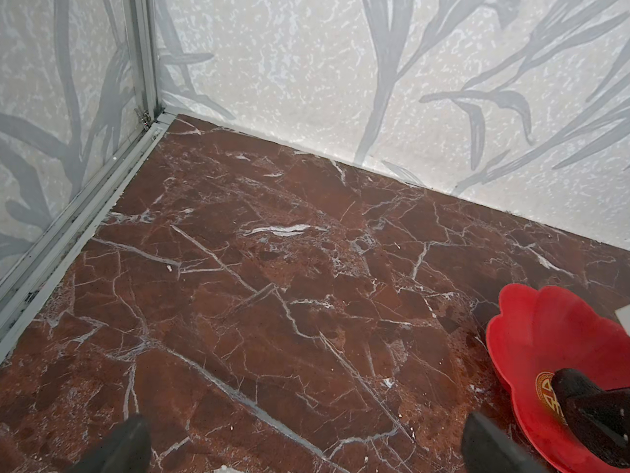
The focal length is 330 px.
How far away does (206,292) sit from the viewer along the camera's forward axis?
37.6 centimetres

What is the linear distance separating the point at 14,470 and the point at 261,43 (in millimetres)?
549

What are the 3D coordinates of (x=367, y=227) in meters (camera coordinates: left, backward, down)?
(-0.081, -0.517, -0.013)

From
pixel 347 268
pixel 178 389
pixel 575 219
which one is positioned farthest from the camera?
pixel 575 219

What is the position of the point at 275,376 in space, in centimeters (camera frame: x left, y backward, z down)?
(4.2, -33.8, 13.6)

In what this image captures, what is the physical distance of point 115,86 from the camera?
1.650 feet

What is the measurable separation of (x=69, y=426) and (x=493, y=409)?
43.0 centimetres

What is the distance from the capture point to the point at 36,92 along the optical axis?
36.4 centimetres

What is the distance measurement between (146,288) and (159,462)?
6.41 inches

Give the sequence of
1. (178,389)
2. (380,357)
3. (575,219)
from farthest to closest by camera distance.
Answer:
(575,219), (380,357), (178,389)

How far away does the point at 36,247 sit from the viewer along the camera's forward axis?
402mm

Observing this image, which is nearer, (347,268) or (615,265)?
(347,268)

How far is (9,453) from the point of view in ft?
0.810

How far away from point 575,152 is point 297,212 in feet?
1.626

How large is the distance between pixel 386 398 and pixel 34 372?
0.340m

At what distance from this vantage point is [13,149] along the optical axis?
349 millimetres

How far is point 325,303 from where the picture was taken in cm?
41.0

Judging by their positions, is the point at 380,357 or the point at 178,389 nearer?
the point at 178,389

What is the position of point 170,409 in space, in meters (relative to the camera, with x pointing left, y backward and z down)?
(0.133, -0.295, 0.149)

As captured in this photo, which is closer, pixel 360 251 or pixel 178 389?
pixel 178 389

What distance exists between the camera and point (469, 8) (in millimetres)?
466

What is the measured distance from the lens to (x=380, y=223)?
0.529 m

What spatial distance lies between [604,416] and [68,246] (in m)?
0.611
